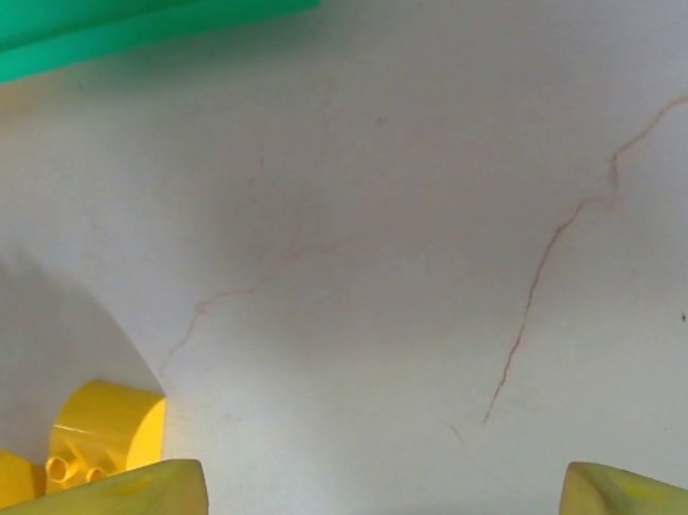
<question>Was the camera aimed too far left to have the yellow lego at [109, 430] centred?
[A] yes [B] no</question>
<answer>B</answer>
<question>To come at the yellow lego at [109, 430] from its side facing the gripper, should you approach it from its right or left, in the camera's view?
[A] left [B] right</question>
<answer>B</answer>
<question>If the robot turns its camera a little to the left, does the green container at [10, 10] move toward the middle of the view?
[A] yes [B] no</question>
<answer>A</answer>
